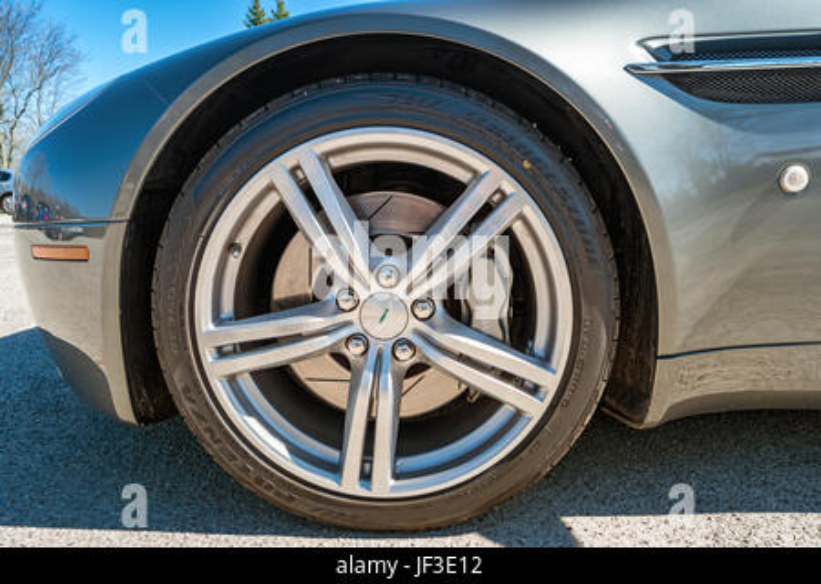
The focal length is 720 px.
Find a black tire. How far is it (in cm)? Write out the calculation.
Pixel: (460, 128)
Edge pixels: (168, 223), (613, 347)
Apparent span = √((613 − 168)² + (347 − 223)²) = 462 px
True span ≈ 65.0 cm
Distance from the camera = focal length × true span ÷ apparent span = 720 × 65.0 ÷ 462 = 101.3 cm
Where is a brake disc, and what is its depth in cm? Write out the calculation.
Pixel: (311, 269)
Edge pixels: (356, 196), (402, 417)
Apparent span = √((402 − 356)² + (417 − 196)²) = 226 px
True span ≈ 36.6 cm
Distance from the camera = focal length × true span ÷ apparent span = 720 × 36.6 ÷ 226 = 116.6 cm
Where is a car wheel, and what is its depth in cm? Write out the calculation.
Pixel: (376, 318)
Edge pixels: (161, 252), (610, 354)
Apparent span = √((610 − 161)² + (354 − 252)²) = 460 px
True span ≈ 65.5 cm
Distance from the camera = focal length × true span ÷ apparent span = 720 × 65.5 ÷ 460 = 102.5 cm
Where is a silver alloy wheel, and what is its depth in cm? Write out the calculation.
Pixel: (384, 322)
Edge pixels: (197, 274), (566, 365)
Apparent span = √((566 − 197)² + (365 − 274)²) = 380 px
True span ≈ 54.1 cm
Distance from the camera = focal length × true span ÷ apparent span = 720 × 54.1 ÷ 380 = 102.5 cm
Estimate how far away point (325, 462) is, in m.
1.038
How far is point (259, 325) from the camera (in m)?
1.031
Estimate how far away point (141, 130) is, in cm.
103.5
